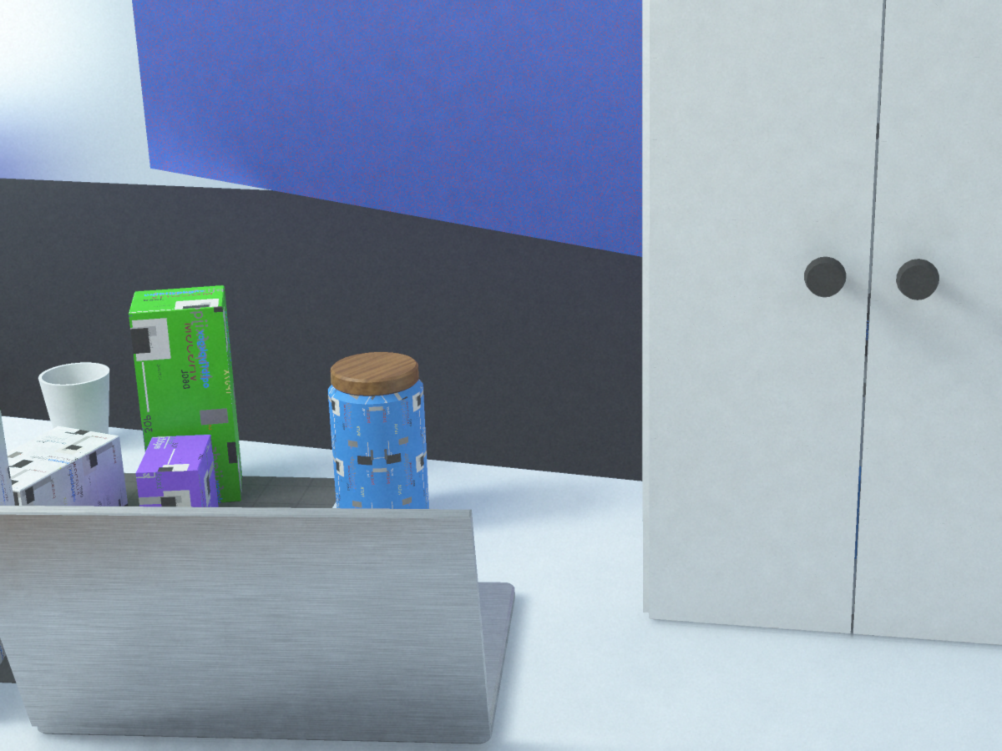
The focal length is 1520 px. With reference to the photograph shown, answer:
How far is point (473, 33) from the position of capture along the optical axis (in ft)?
17.36

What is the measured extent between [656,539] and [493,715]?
19.6 cm

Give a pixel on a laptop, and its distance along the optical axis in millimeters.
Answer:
(252, 622), 953 millimeters

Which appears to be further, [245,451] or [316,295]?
[316,295]

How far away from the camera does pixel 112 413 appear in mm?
3820

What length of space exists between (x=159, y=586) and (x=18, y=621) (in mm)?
103

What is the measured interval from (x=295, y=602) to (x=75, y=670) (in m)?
0.17

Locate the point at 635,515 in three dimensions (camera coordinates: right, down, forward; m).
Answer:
(0.118, 0.123, 1.336)

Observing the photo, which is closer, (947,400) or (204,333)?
(947,400)

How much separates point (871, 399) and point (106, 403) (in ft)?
2.59

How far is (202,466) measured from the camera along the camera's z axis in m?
1.30

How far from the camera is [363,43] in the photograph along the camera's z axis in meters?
5.66

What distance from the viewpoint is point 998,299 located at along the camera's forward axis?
3.343 ft

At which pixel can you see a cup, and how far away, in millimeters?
(78, 395), 1478 millimeters

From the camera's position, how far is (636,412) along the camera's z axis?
3710 millimetres

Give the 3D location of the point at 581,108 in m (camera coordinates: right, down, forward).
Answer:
(0.269, -0.892, 5.068)

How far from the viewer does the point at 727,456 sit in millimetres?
1097

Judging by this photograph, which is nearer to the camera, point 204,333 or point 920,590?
point 920,590

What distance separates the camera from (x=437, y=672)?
0.97 metres
